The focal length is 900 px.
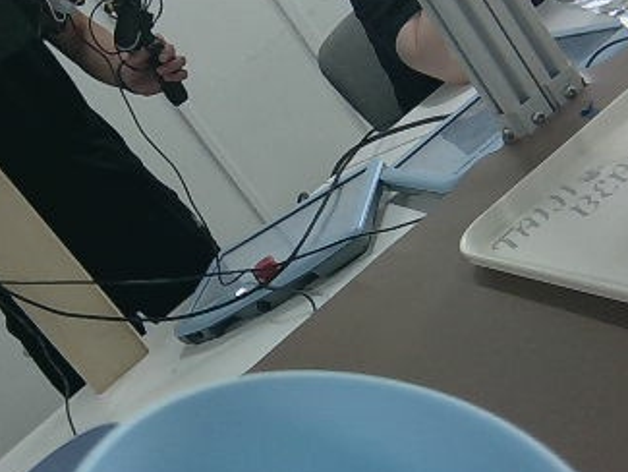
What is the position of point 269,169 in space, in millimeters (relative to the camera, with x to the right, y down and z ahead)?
(-129, -193, 2591)

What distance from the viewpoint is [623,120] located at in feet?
1.947

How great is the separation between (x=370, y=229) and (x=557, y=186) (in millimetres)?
453

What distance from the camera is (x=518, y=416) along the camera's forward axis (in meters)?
0.410

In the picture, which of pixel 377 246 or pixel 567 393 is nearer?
pixel 567 393

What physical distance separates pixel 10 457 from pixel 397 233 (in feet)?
2.098

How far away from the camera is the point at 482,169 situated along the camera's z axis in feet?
2.236

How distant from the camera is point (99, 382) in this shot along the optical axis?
1.196m

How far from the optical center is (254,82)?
255.6 centimetres

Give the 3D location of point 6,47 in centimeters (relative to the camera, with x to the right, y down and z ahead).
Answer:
(-39.3, -24.1, 112.2)

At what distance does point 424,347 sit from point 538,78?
0.257m

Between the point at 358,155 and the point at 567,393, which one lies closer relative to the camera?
the point at 567,393

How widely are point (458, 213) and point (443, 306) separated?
0.119 metres

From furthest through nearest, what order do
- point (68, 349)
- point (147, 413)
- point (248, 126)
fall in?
point (248, 126) → point (68, 349) → point (147, 413)

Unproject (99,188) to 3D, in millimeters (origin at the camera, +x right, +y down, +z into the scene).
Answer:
(-376, -83, 1554)

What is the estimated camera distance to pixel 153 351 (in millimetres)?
1202

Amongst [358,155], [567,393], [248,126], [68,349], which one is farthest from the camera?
[248,126]

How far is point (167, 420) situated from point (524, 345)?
295mm

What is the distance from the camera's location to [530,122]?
2.222 feet

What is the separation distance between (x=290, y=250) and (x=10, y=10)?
1.545 ft

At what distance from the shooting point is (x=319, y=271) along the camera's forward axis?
1010 millimetres

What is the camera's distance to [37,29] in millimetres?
1145

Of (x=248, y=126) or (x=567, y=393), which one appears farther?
(x=248, y=126)
